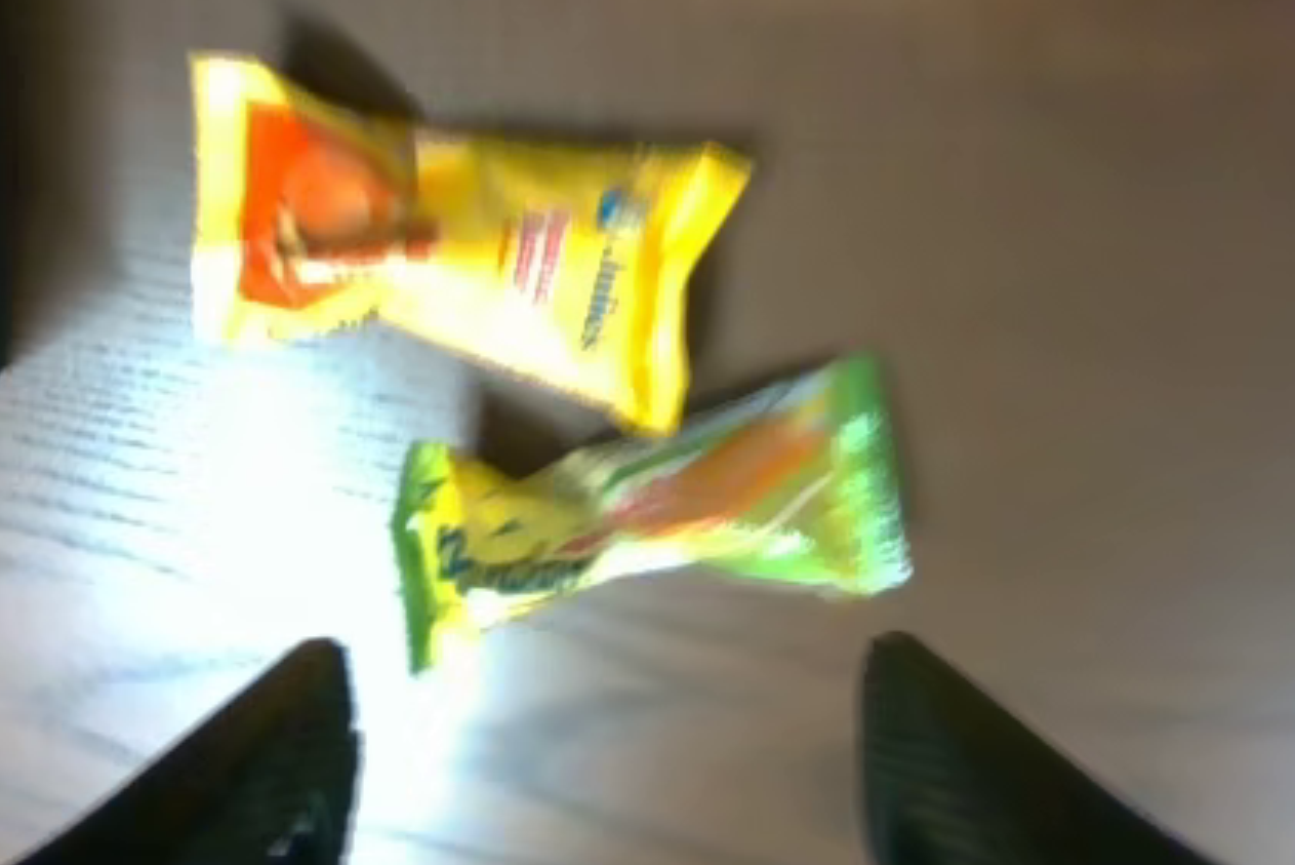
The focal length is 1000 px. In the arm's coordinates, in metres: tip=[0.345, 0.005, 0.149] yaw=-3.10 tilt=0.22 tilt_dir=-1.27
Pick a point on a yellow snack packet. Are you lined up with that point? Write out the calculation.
Yellow snack packet: at (518, 247)
Going straight down, the gripper lands at: (631, 369)
Error right in the image: about -0.025 m
Error up in the image: about 0.028 m
Image right, in the arm's axes = (cos(yaw), sin(yaw)) = (cos(-3.10), sin(-3.10)) = (-0.999, -0.042)
Image up, in the arm's axes = (-sin(yaw), cos(yaw)) = (0.042, -0.999)
Move = error right * image right + error up * image up = -0.025 * (-0.999, -0.042) + 0.028 * (0.042, -0.999) = (0.026, -0.027) m
Target = tip + move = (0.345, 0.005) + (0.026, -0.027) = (0.371, -0.022) m
Distance to move = sqrt(0.026^2 + (-0.027)^2) = 0.037 m
Lined up (within 0.02 m)? 0.037 >= 0.02, so no
